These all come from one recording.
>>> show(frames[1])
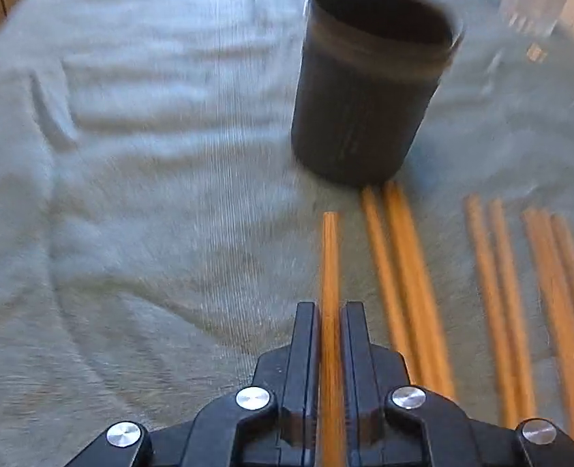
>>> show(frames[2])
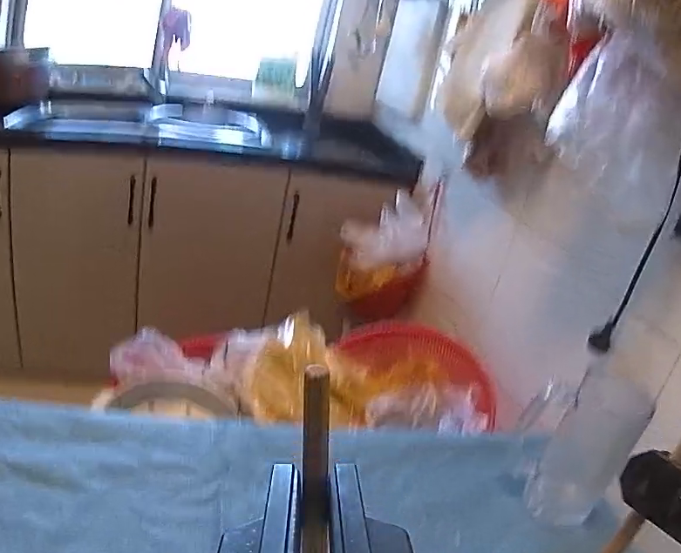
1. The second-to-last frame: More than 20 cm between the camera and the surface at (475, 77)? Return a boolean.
True
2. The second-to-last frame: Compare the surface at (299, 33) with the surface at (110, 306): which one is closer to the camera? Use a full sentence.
Looking at the surface at (299, 33) and the surface at (110, 306), the camera sits closer to the surface at (110, 306).
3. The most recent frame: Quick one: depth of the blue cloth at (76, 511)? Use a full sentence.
The distance between the camera and the blue cloth at (76, 511) comes out to 35.8 cm.
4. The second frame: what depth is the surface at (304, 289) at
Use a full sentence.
In camera coordinates, the surface at (304, 289) has a depth of 149.9 cm.
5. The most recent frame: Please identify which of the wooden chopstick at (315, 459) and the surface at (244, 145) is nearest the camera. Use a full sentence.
Between the surface at (244, 145) and the wooden chopstick at (315, 459), the nearer to the camera turns out to be the wooden chopstick at (315, 459).
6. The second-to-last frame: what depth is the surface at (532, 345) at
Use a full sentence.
The camera sees the surface at (532, 345) at a depth of 19.7 cm.
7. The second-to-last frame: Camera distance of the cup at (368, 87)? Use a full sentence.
Relative to the camera, the cup at (368, 87) sits at a depth of 18.4 cm.
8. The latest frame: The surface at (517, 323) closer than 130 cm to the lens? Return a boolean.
True
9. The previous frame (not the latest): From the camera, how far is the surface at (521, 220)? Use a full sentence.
The distance between the camera and the surface at (521, 220) comes out to 24.4 cm.
